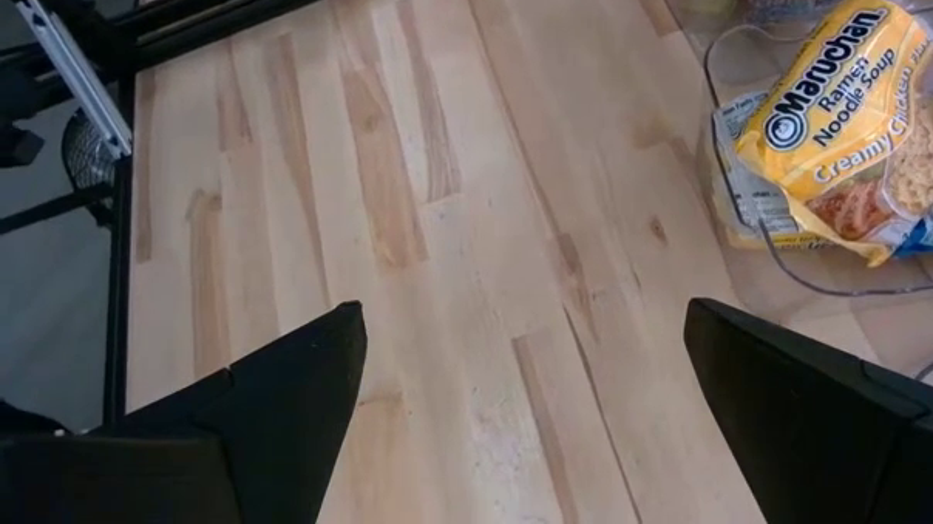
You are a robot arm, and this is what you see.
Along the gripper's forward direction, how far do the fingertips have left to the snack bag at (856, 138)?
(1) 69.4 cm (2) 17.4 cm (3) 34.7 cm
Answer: 2
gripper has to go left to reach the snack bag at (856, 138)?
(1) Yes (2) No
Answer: 2
